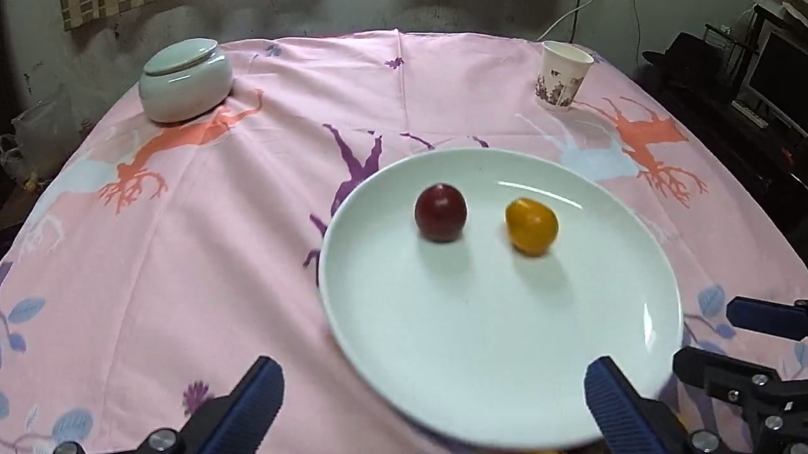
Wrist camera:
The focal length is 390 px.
- With the gripper at the image centre, which of its sides is less likely to bump the paper cup, right or left?
(A) right
(B) left
- B
- Would nudging the camera rightward bring the paper cup closer to the middle of the view?
(A) no
(B) yes
- B
- Suppose the lens is sharp at the distance of the paper cup. Is the orange-yellow fruit near (532, 226) blurry from being in front of the focus or behind the focus?
(A) in front of the focus
(B) behind the focus
- A
- Would a line sliding down from the top of the photo reach the paper cup before the dark red fruit near (441, 213)?
(A) yes
(B) no
- A
- Which way should the orange-yellow fruit near (532, 226) slide to reach the nearer side edge of the photo, left or right?
(A) left
(B) right
- B
